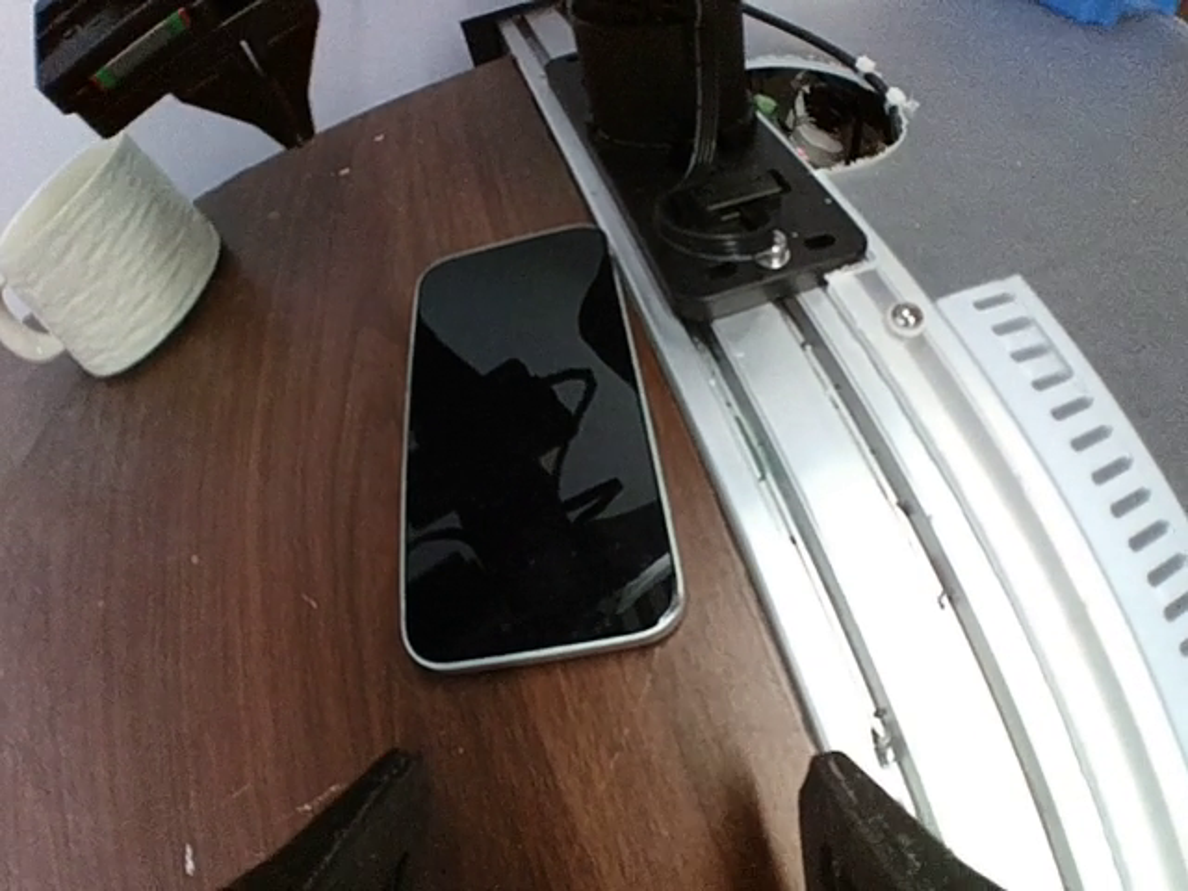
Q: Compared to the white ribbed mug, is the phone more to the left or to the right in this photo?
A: Right.
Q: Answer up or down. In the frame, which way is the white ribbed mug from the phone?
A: Up.
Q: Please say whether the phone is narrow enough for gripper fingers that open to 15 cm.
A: Yes.
